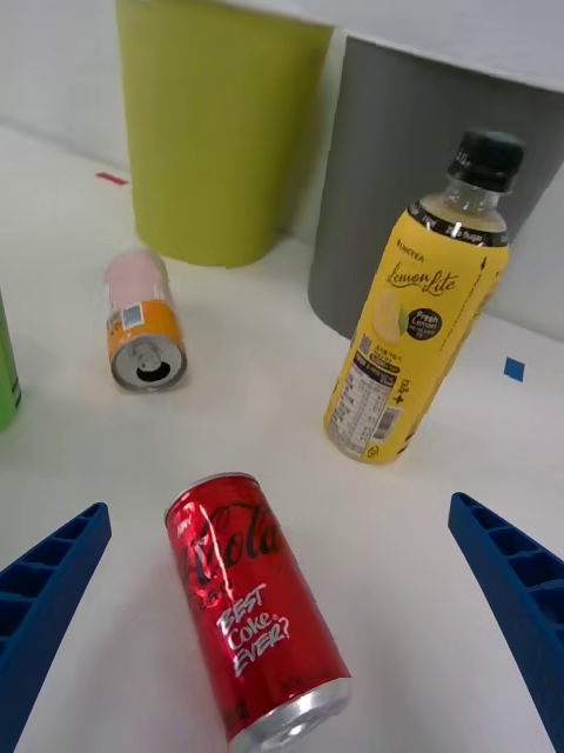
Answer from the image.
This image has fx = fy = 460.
Seen from the camera, which is farther off, the light green bin at 210,122 or the yellow-orange bottle?
The more distant is the light green bin.

For a two-finger grasp, how wide is the yellow-orange bottle?
It measures about 5.9 cm.

Straight-line distance, the gray bin at 411,177 to the light green bin at 210,122?
Straight line: 19.2 cm.

Which is closest to the camera between the red can and the gray bin at 411,177?
The red can is nearer.

